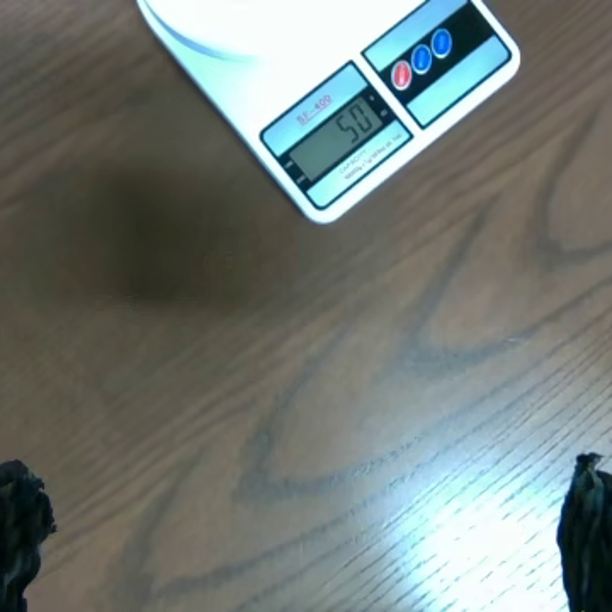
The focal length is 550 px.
> How far must I translate sideways so my jaws align with the small display at pixel (354,124)?
Right 2.6 cm.
> Along the approach axis only, how far from the fingertips to the small display at pixel (354,124)?
24.7 cm.
> Shift the hand to face the scale at pixel (342,79): how much over and up or down?
Right 2.0 cm; up 5.1 cm.
> Distance the end effector must still advance to come level with the scale at pixel (342,79)?
25.8 cm.
